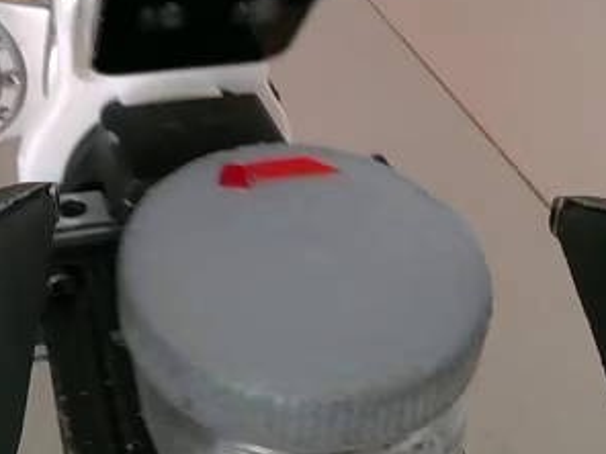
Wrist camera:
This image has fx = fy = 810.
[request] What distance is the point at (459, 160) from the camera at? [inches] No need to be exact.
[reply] approx. 19 inches
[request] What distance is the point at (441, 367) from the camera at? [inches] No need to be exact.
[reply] approx. 4 inches
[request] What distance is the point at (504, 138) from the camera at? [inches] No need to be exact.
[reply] approx. 20 inches
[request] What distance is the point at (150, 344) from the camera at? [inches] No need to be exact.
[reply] approx. 4 inches
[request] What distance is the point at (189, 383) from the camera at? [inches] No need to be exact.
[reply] approx. 4 inches
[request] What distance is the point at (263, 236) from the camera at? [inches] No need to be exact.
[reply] approx. 4 inches
